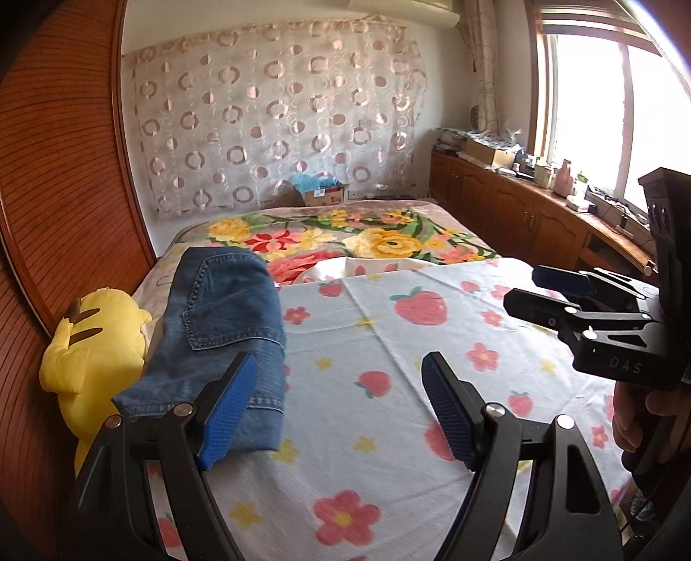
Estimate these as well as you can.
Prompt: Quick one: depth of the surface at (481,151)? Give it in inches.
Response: About 56.5 inches

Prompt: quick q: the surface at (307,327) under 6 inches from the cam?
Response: No

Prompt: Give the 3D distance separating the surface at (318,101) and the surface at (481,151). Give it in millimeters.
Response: About 1165 millimeters

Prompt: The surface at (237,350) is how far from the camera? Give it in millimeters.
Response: About 221 millimeters

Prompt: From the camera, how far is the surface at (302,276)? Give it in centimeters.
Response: About 73.2 centimeters

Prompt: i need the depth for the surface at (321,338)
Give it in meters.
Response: About 0.298 meters

